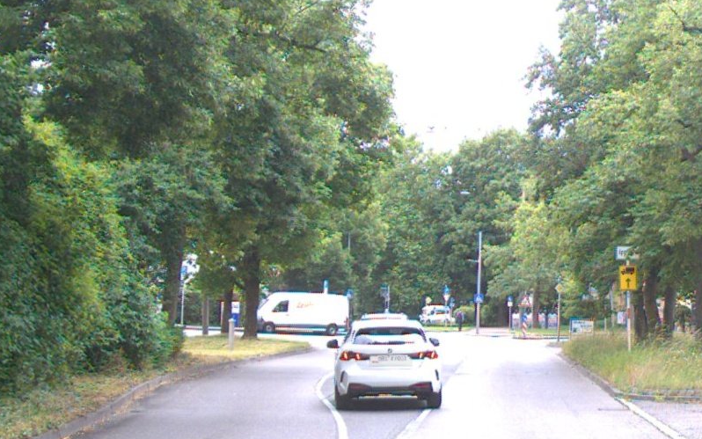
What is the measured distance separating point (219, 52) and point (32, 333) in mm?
5060

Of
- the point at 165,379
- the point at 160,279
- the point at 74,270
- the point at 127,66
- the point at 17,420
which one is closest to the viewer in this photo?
the point at 17,420

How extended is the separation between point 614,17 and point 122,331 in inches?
692

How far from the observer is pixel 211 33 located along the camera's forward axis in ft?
62.5

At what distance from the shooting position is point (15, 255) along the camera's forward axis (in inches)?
757

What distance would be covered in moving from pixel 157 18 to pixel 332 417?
6488mm

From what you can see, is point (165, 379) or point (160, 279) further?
point (160, 279)

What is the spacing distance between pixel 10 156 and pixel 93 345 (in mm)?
8166

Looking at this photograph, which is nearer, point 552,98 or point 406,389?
point 406,389

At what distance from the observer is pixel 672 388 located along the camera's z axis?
1022 inches

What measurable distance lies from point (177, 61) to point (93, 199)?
8.51 meters

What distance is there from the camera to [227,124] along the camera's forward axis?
74.8 ft

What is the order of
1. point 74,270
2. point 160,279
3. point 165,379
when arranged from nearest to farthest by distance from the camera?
1. point 74,270
2. point 165,379
3. point 160,279

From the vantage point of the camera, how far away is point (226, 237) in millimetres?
45534

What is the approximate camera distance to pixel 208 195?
36396 millimetres

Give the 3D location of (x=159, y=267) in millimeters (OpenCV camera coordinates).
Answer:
(-4654, 1149, 35999)

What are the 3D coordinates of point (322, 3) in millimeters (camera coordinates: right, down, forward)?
(-446, -3393, 24095)

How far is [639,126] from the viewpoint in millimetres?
31276

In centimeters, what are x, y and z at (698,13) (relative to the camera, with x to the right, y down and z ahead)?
(693, -394, 2810)

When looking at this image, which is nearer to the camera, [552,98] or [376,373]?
[376,373]

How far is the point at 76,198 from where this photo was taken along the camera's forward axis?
74.6ft

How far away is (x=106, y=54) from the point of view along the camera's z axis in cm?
1829

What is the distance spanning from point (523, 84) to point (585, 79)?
263cm
